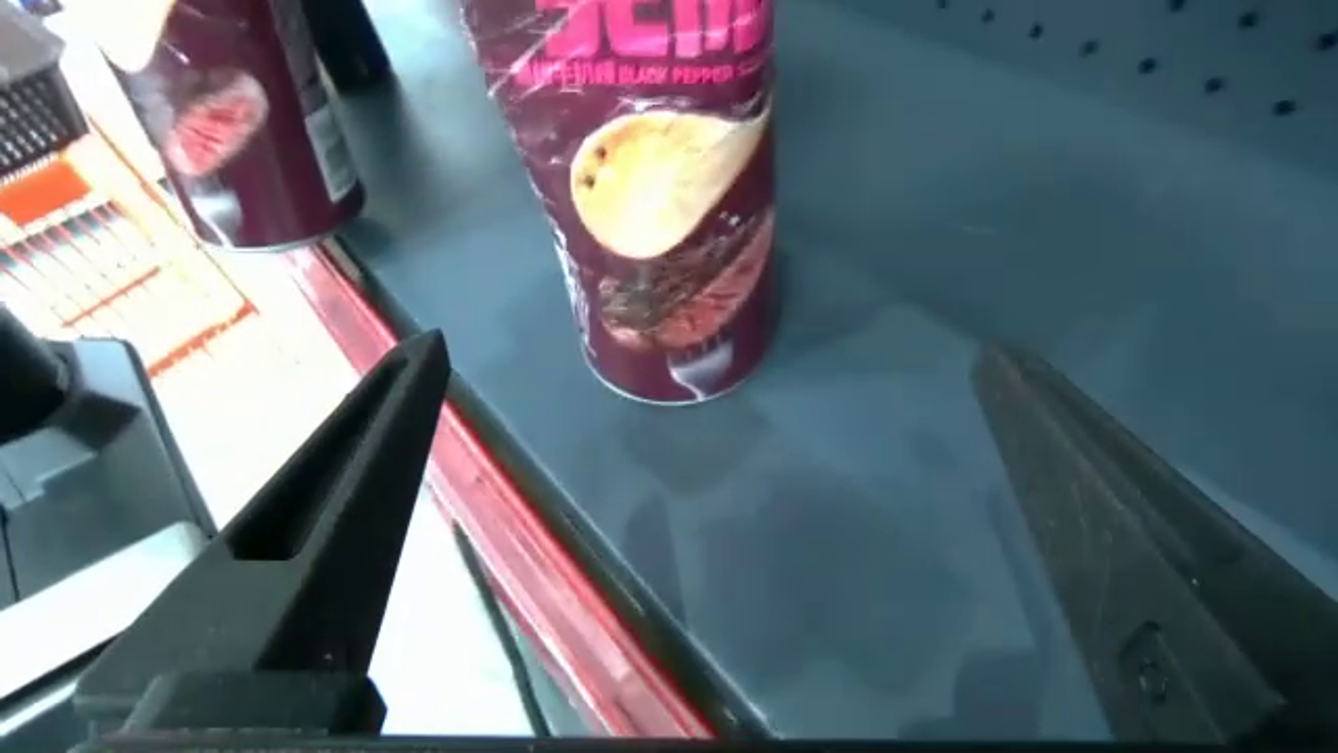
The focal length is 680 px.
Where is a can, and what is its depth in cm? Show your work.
Pixel: (212, 59)
Endpoints: (149, 136), (320, 79)
Span in pixels = sqrt((320 - 149)^2 + (136 - 79)^2) = 180 px
Real span ≈ 6.1 cm
Depth = focal length * real span / span in pixels = 680 * 6.1 / 180 = 23.0 cm
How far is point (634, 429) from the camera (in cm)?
23.5
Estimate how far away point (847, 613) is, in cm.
19.0
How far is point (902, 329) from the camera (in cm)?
25.0
